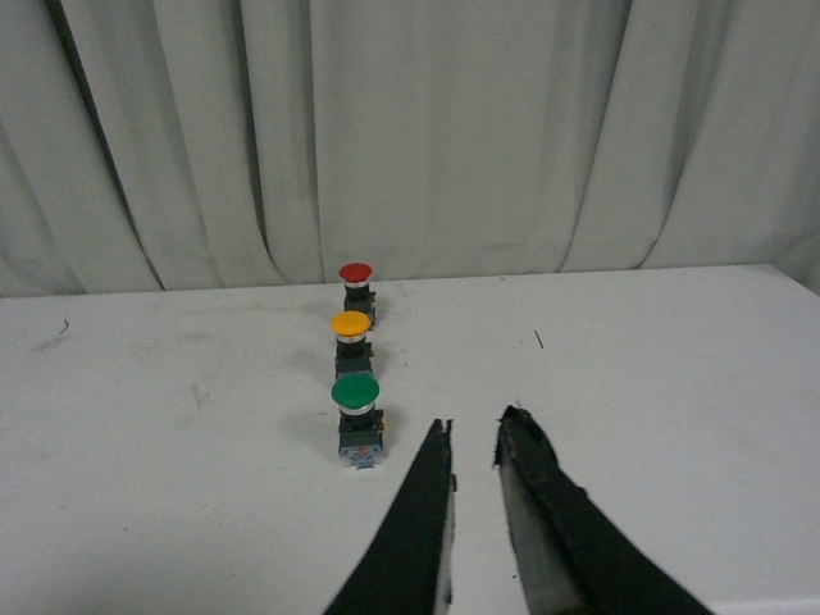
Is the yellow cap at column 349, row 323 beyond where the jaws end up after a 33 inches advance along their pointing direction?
no

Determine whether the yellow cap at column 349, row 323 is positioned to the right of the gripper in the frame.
no

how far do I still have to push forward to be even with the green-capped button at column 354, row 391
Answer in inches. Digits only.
9.6

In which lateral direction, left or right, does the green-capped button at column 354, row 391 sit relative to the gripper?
left

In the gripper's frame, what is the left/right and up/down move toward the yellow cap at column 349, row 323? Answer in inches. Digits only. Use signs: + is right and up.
(-2.7, -7.2)

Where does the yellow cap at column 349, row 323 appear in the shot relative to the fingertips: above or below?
above

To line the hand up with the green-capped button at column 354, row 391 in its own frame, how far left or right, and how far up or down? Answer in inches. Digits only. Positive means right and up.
(-2.1, -7.3)

